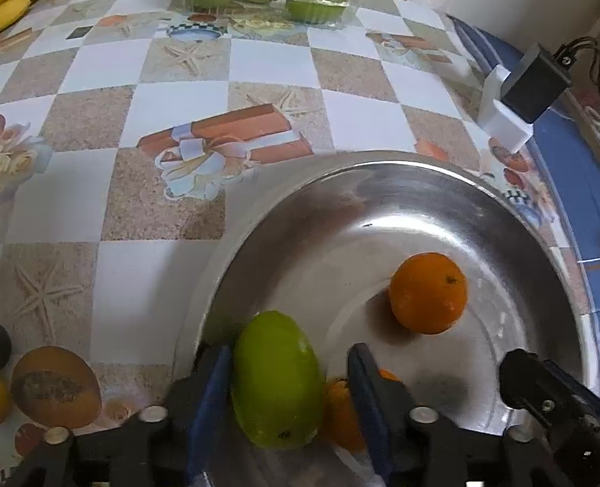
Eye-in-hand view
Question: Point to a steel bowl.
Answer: <487, 199>

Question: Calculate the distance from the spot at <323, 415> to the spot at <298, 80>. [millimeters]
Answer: 219 mm

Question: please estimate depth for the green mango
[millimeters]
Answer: 114 mm

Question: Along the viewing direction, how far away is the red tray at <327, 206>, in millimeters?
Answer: not visible

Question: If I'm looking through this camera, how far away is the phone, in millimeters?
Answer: no phone visible

